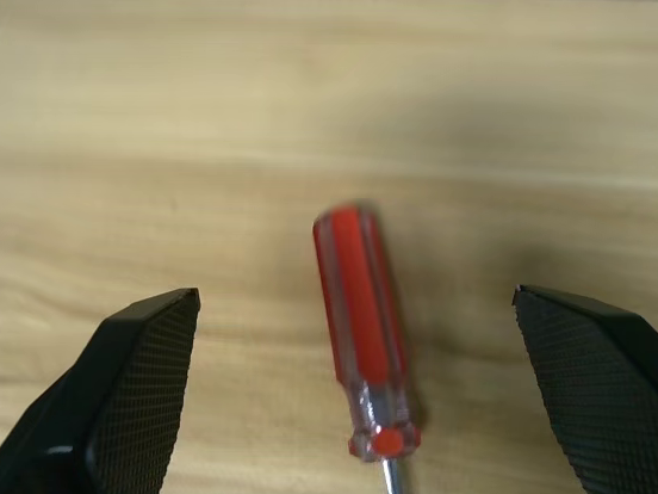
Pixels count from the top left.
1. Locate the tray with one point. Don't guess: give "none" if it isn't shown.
none
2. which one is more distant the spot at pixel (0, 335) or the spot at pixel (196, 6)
spot at pixel (196, 6)
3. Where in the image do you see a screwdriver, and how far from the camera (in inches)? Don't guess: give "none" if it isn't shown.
(364, 345), 6 inches
